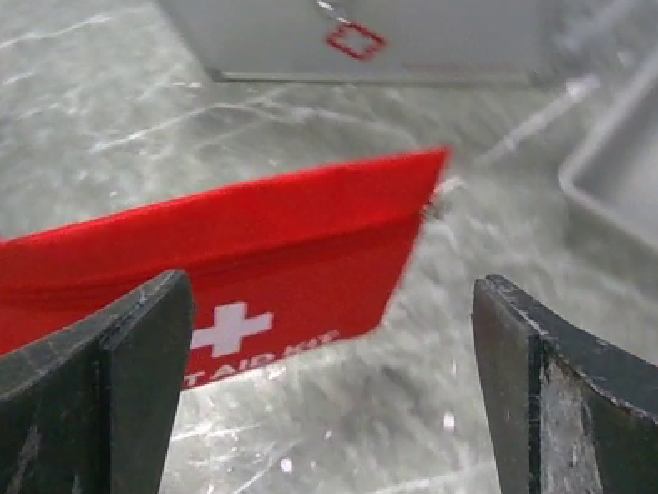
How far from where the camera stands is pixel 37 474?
0.268ft

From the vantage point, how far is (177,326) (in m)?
0.140

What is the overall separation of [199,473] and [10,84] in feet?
1.215

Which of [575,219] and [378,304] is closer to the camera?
[378,304]

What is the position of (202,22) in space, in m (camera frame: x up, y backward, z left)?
(0.149, -0.428, 0.083)

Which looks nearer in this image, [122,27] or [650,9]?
[650,9]

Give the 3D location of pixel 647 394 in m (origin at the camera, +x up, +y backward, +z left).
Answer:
(-0.017, -0.075, -0.037)

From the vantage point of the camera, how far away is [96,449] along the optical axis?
99 millimetres

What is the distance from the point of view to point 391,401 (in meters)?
0.377

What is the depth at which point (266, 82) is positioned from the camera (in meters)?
0.485

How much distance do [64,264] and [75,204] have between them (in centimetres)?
30.0

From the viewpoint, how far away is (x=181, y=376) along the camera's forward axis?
0.143 meters

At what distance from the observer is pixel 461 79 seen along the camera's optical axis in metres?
0.432

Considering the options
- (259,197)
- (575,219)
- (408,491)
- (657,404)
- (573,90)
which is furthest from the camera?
(573,90)

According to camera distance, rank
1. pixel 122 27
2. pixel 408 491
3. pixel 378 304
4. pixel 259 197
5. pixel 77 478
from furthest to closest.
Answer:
pixel 122 27
pixel 408 491
pixel 378 304
pixel 259 197
pixel 77 478

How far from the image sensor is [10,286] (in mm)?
211

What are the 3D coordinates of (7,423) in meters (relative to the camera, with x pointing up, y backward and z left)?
(-0.019, -0.075, 0.035)

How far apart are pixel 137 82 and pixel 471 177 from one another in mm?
277

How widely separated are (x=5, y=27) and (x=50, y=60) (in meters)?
0.075

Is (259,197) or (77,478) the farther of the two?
(259,197)

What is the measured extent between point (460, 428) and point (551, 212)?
0.138m

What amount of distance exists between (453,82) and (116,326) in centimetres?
37.0

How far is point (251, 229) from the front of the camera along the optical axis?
0.775ft
